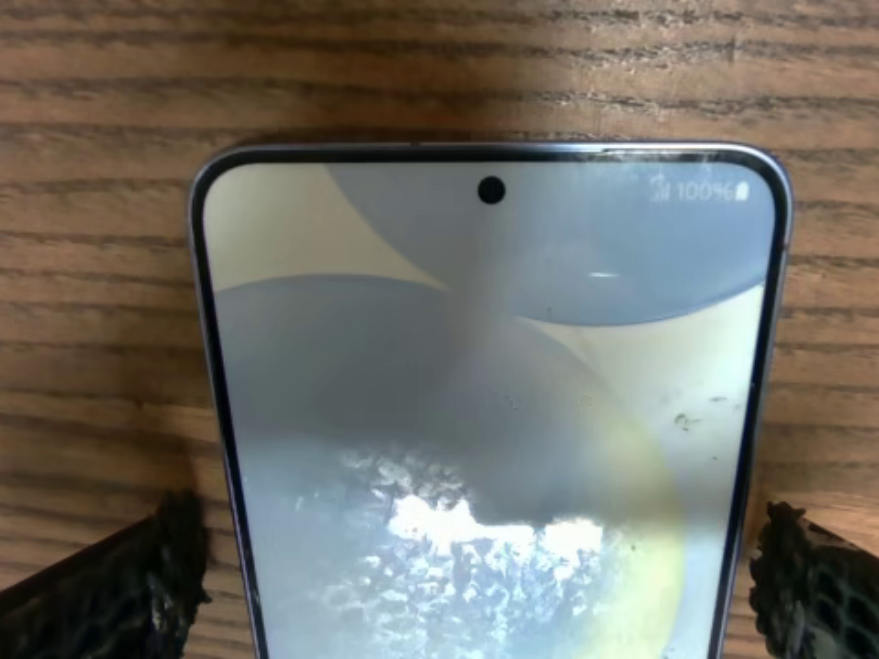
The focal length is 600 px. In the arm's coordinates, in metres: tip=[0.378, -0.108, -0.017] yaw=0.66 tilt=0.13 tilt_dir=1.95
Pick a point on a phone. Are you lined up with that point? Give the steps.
Phone: at (489, 304)
Where the gripper would land: (479, 539)
Error right in the picture ≈ 0.001 m
Error up in the picture ≈ 0.039 m
Picture right, in the arm's axes = (cos(yaw), sin(yaw)) = (cos(0.66), sin(0.66)) = (0.790, 0.613)
Picture up, in the arm's axes = (-sin(yaw), cos(yaw)) = (-0.613, 0.790)
Move = error right * picture right + error up * picture up = 0.001 * (0.790, 0.613) + 0.039 * (-0.613, 0.790) = (-0.023, 0.031) m
Goal = tip + move = (0.378, -0.108) + (-0.023, 0.031) = (0.355, -0.077) m
Length of the move = sqrt((-0.023)^2 + 0.031^2) = 0.039 m
Lined up (within 0.02 m)? 0.039 >= 0.02, so no
